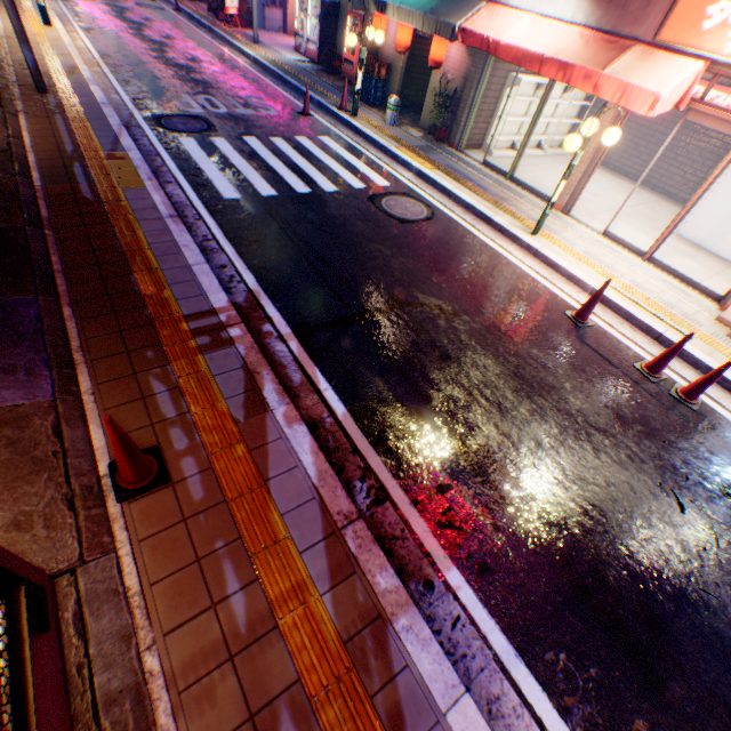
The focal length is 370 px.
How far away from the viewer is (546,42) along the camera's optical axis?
25.1 feet

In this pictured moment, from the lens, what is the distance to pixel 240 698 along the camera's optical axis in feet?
7.64

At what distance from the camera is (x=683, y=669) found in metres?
3.08

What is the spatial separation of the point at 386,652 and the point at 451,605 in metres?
0.73

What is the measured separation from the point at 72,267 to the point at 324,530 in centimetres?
461

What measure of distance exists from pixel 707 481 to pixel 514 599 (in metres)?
3.25

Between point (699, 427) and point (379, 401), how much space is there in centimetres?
460

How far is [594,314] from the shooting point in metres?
6.67

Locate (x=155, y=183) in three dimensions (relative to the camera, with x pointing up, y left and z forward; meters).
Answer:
(3.26, 3.75, 6.55)

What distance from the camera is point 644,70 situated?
6.56m

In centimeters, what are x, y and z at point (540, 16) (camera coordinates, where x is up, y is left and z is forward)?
(766, -385, 802)

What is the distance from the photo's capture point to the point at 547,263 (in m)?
7.51

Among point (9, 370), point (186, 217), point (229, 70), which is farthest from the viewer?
point (229, 70)

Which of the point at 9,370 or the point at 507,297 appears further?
the point at 507,297

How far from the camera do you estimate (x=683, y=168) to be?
447 inches

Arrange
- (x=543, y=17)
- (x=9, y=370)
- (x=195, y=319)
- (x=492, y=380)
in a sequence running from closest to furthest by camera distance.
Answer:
(x=9, y=370) < (x=195, y=319) < (x=492, y=380) < (x=543, y=17)

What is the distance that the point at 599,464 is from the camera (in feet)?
14.4

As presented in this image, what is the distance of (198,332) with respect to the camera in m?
4.34

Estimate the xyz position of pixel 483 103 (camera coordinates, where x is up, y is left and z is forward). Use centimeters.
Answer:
(754, -340, 1052)

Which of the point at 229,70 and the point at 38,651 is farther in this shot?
the point at 229,70

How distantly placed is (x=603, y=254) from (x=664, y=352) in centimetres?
348

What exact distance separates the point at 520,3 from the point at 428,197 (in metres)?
4.44

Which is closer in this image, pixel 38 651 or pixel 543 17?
pixel 38 651
